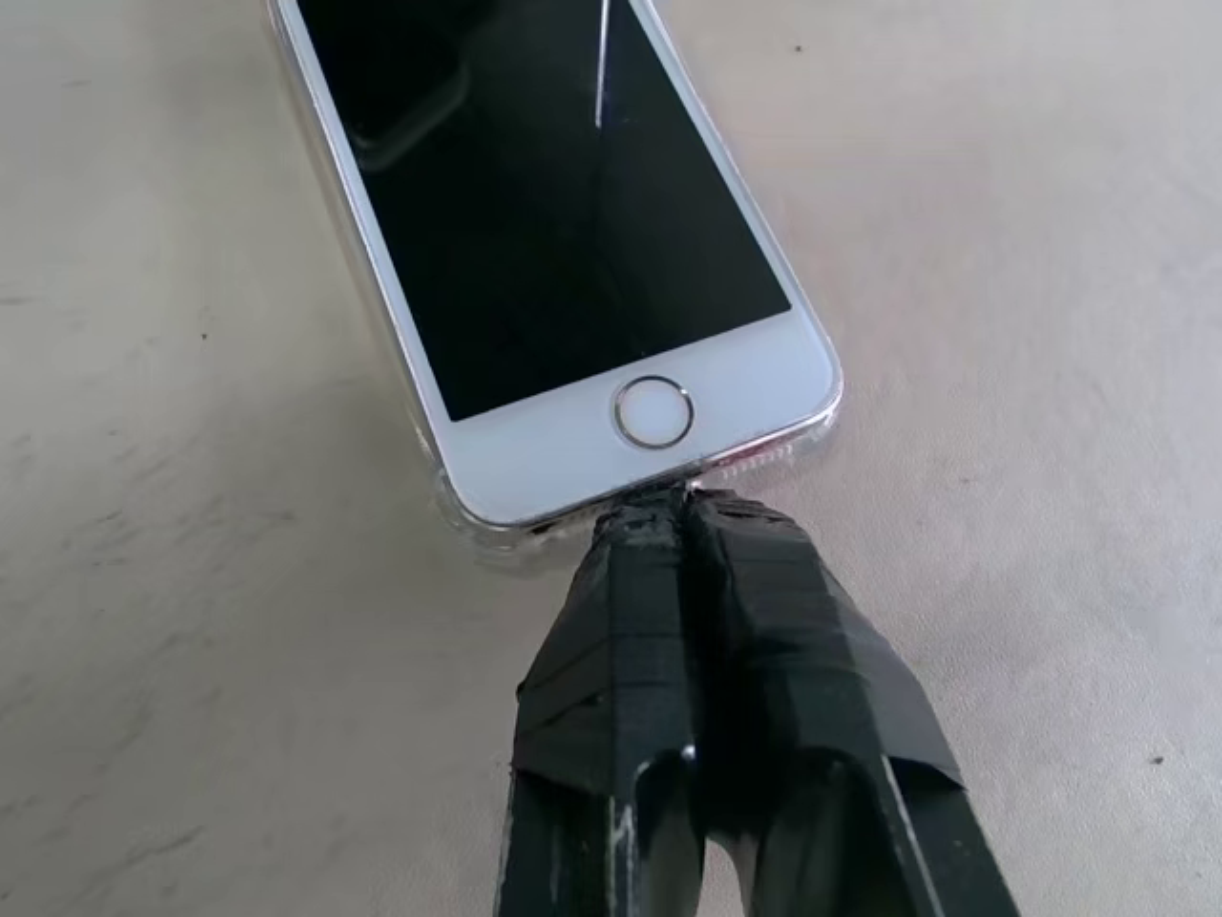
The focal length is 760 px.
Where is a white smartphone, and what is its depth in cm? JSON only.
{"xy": [608, 333], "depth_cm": 10.6}
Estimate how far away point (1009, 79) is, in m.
0.147
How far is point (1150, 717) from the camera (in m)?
0.106
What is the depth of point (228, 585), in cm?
10.2
